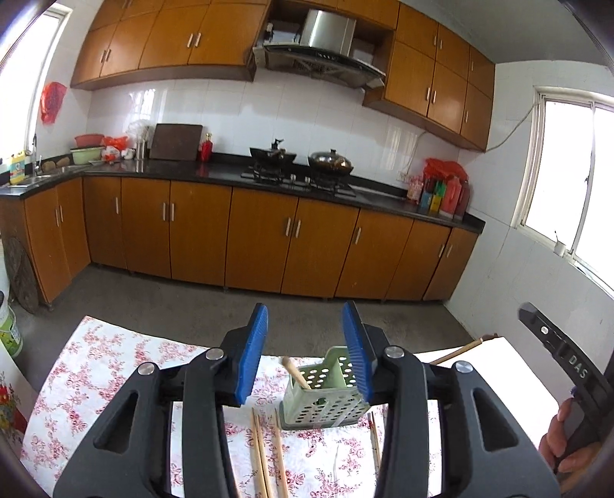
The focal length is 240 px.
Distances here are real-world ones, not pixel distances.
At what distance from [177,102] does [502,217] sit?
265.2 centimetres

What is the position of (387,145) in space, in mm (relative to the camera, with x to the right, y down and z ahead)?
(667, -855, 1748)

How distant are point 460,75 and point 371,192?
4.324 feet

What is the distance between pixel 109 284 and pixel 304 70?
1.987m

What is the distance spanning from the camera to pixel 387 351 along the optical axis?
0.077 meters

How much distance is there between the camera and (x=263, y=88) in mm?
1437

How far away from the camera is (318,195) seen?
4.244ft

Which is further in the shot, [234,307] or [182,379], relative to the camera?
[234,307]

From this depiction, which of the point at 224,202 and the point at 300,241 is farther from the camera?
the point at 300,241

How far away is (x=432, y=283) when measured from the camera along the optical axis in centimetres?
170.4

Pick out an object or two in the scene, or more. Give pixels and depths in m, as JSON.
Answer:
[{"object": "table", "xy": [115, 356], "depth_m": 0.280}, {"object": "green holder", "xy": [326, 398], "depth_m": 0.232}]

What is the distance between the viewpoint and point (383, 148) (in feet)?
5.749

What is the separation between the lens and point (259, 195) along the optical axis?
4.077ft

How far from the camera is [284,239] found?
1.374 metres

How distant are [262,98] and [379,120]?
93.4cm

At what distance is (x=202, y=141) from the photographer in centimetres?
153.1

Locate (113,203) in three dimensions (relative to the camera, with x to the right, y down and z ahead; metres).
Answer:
(-1.202, -0.282, 1.097)

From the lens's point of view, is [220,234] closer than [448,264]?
Yes
